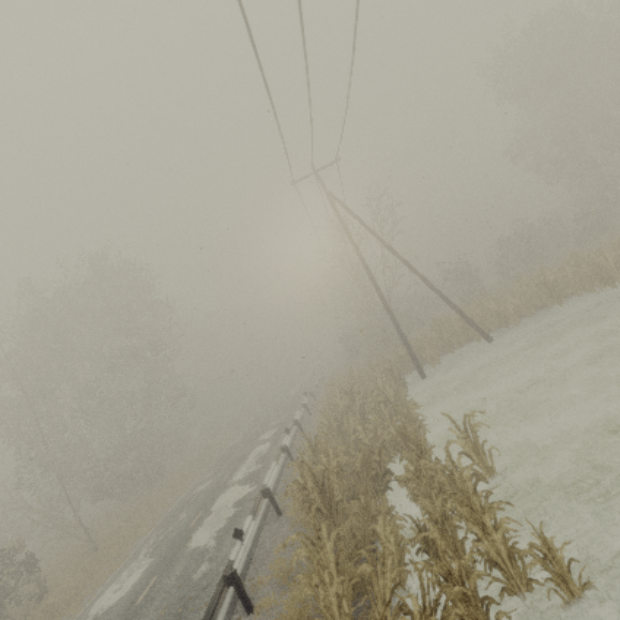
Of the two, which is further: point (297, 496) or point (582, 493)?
point (297, 496)

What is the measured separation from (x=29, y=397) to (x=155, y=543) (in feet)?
40.8

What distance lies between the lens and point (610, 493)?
931 centimetres

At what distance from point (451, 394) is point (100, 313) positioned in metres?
26.3

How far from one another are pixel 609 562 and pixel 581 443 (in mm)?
4039

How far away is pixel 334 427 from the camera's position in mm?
18371

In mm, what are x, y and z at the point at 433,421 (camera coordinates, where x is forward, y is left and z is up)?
(18270, -4485, -4027)

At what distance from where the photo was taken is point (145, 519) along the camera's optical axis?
27.7m

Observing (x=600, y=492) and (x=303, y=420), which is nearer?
(x=600, y=492)

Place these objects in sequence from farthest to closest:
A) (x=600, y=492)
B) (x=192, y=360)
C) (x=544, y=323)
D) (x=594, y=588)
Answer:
(x=192, y=360) → (x=544, y=323) → (x=600, y=492) → (x=594, y=588)

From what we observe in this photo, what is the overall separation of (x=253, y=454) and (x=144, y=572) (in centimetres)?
1058

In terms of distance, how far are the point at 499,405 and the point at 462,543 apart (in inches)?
335

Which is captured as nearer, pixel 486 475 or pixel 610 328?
pixel 486 475

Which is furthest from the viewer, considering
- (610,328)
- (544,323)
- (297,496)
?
(544,323)

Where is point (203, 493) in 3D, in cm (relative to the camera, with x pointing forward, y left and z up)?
(2431, 542, -903)

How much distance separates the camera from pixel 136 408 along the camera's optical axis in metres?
34.3

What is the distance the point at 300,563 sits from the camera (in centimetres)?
1185
